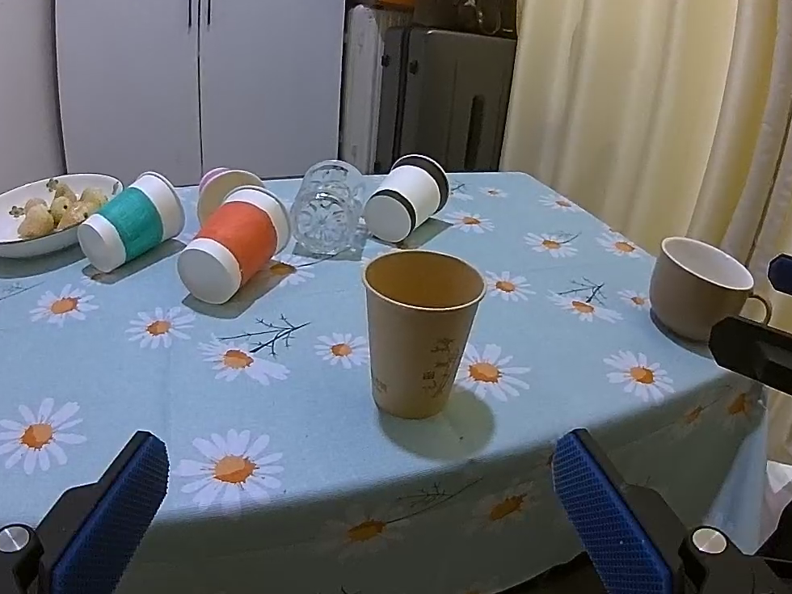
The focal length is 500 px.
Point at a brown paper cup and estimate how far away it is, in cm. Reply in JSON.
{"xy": [423, 331], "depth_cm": 26.0}
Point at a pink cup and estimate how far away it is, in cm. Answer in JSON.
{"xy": [226, 182], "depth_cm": 46.4}
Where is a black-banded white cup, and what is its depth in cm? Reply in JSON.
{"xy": [408, 198], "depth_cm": 49.5}
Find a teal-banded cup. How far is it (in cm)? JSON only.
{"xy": [132, 230], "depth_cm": 42.0}
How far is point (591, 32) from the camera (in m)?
1.041
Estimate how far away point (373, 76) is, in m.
1.503
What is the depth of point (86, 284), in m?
0.410
